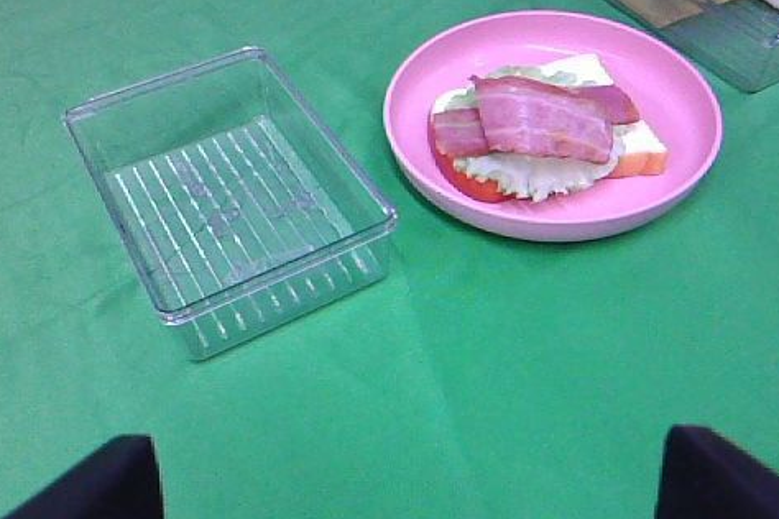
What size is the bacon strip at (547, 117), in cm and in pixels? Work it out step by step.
True size ≈ 8.0 cm
Opposite edges: (478, 110), (611, 125)
Size in pixels = √((611 - 478)² + (125 - 110)²) = 134 px
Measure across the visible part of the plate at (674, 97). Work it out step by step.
True size ≈ 20.8 cm
Opposite edges: (385, 125), (722, 125)
Size in pixels = 722 - 385 = 337 px
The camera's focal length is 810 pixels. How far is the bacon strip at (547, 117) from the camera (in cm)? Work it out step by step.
Distance from the camera = focal length × true size / size in pixels = 810 × 8.0 / 134 = 48.4 cm
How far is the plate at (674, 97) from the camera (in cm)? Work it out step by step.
Distance from the camera = focal length × true size / size in pixels = 810 × 20.8 / 337 = 50.0 cm
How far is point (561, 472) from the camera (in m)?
0.39
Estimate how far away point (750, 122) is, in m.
0.55
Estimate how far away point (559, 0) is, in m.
0.65
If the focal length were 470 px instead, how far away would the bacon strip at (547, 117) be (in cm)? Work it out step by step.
Distance from the camera = focal length × true size / size in pixels = 470 × 8.0 / 134 = 28.1 cm
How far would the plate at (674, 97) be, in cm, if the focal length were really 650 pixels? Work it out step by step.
Distance from the camera = focal length × true size / size in pixels = 650 × 20.8 / 337 = 40.1 cm
